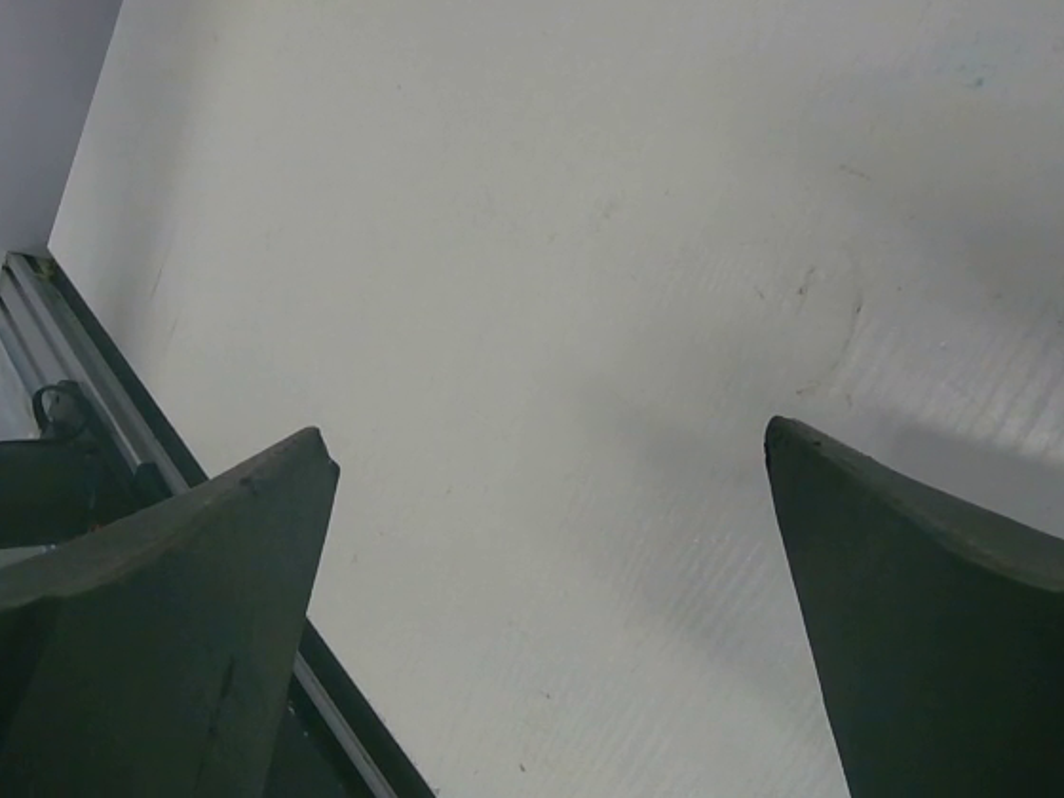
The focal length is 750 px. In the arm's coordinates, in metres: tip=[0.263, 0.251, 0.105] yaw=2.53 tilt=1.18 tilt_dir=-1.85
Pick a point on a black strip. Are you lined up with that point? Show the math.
Black strip: pixel (396, 768)
Spot straight below the gripper: (745, 448)
Error right in the picture ~ -0.157 m
Error up in the picture ~ -0.126 m
Picture right, in the arm's axes = (cos(yaw), sin(yaw)) = (cos(2.53), sin(2.53)) = (-0.819, 0.574)
Picture up, in the arm's axes = (-sin(yaw), cos(yaw)) = (-0.574, -0.819)
Move = error right * picture right + error up * picture up = -0.157 * (-0.819, 0.574) + (-0.126) * (-0.574, -0.819) = (0.201, 0.013) m
New position = tip + move = (0.263, 0.251) + (0.201, 0.013) = (0.464, 0.264) m
Distance to move = sqrt(0.201**2 + 0.013**2) = 0.201 m
Lined up (within 0.02 m)? 0.201 >= 0.02, so no
